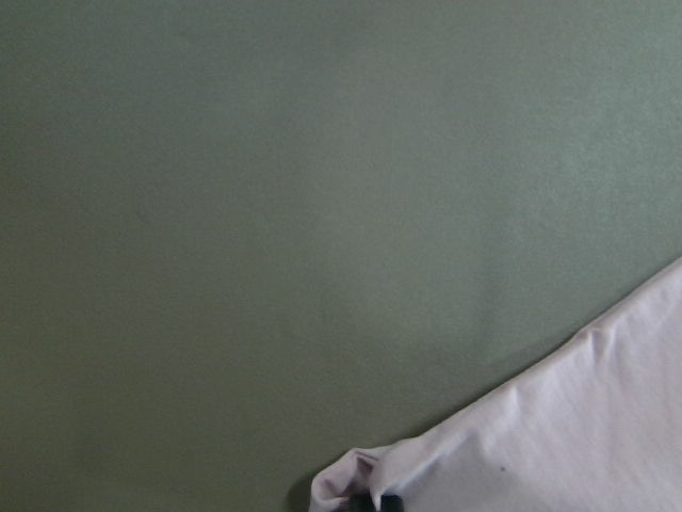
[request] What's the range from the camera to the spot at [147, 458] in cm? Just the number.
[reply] 16.0
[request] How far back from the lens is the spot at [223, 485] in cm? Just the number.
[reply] 16.1
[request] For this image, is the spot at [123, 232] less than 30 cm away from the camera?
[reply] yes
